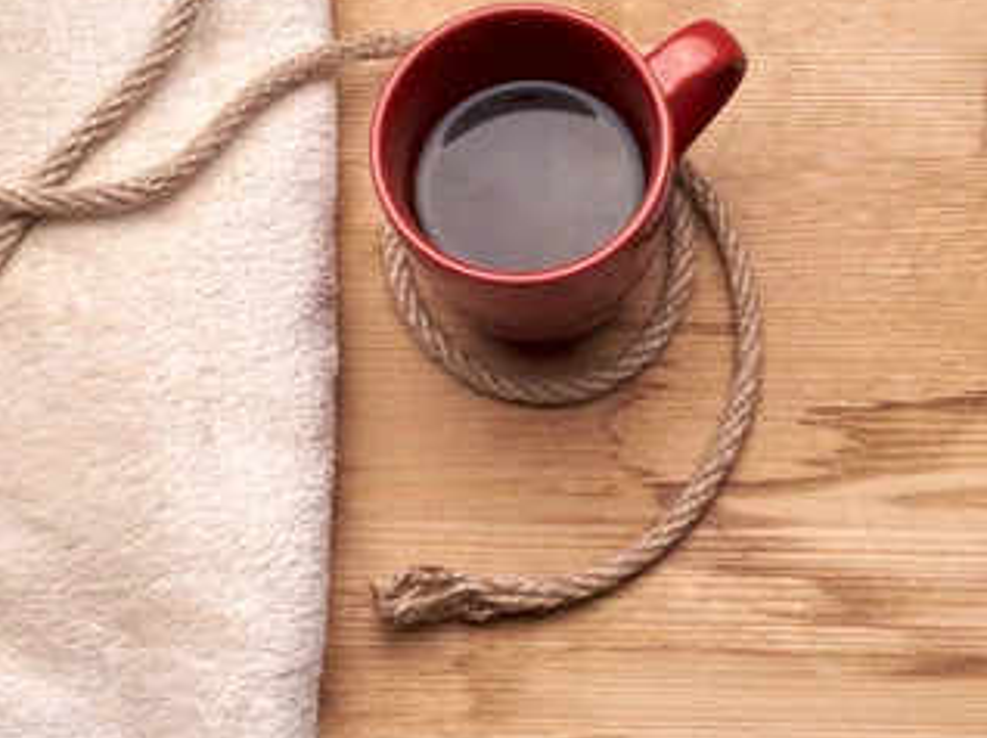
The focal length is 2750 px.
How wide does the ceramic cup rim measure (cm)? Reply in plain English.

That'd be about 8.1 cm.

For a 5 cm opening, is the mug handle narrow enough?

yes

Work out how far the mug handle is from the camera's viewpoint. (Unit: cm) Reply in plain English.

The camera is 74.6 cm from the mug handle.

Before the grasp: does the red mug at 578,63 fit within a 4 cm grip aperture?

no

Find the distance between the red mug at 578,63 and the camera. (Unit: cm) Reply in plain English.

Estimated at 77.3 cm.

